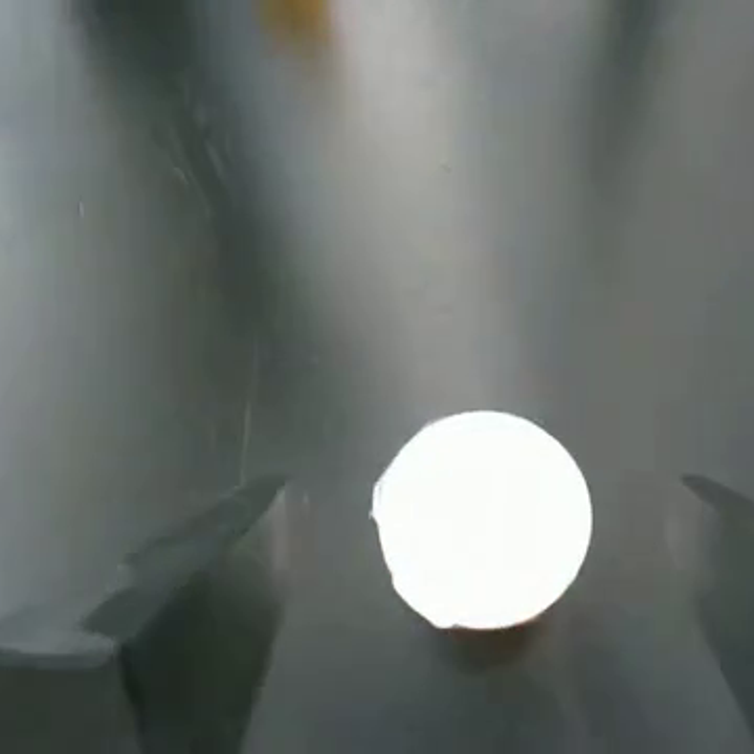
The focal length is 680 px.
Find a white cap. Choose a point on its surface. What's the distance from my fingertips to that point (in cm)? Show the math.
Where the fingertips would meet: pixel (487, 502), depth: about 11.0 cm
White cap: pixel (482, 516), depth: about 14.7 cm
Forward = object depth - fingertip depth = 14.7 - 11.0 = 3.7 cm
Right of the fingertips: about 0.2 cm
Down from the fingertips: about 1.0 cm
Total distance = sqrt(forward^2 + right^2 + down^2) = sqrt(3.7^2 + 0.2^2 + 1.0^2) = 3.8 cm
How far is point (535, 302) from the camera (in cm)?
23.5
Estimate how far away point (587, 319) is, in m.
0.231
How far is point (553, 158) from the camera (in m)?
0.257
